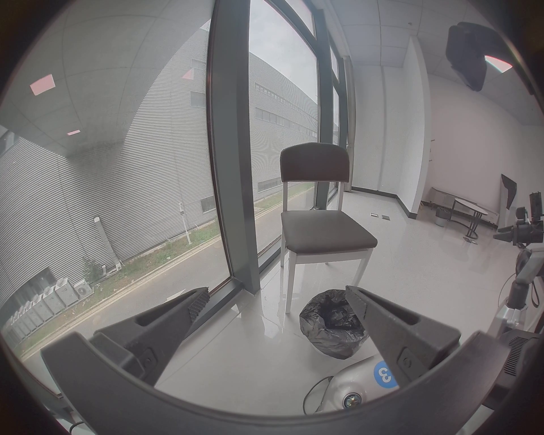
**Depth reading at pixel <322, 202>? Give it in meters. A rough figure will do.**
1.9m

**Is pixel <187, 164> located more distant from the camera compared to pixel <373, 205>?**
no

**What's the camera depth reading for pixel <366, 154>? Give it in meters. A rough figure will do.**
2.6m

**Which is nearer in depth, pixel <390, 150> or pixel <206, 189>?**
pixel <206, 189>

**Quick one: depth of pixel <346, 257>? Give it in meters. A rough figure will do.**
0.5m

